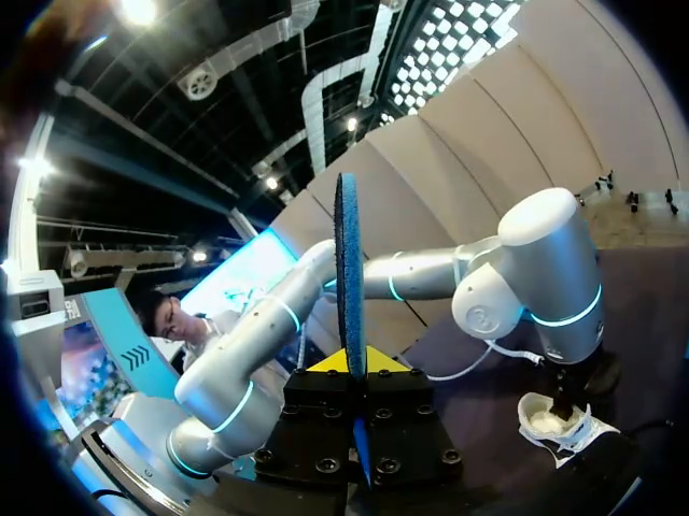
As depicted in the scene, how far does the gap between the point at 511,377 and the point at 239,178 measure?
6650 millimetres

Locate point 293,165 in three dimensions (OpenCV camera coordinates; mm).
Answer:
(-1929, -2900, 5952)

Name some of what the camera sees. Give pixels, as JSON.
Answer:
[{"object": "shoe", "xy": [553, 421]}, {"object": "insole", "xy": [347, 269]}]

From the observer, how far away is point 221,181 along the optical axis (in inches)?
188.12

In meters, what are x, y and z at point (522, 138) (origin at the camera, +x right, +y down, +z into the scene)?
(1.718, -1.337, 1.650)

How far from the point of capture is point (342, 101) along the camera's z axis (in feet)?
16.44

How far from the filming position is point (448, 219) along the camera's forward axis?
1.86m

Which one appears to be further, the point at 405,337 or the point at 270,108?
the point at 270,108

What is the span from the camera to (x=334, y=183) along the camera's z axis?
1856mm

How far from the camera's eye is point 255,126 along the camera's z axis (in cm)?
406.4

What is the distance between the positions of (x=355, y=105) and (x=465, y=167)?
4853mm

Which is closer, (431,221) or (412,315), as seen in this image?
(431,221)

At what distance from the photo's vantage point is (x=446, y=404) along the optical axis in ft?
1.76

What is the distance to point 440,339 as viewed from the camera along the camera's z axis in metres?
0.83

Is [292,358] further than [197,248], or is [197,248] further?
[197,248]

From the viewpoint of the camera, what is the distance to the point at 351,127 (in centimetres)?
589.1

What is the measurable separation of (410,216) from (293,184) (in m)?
5.90

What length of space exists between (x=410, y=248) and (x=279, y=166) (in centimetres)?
538.3
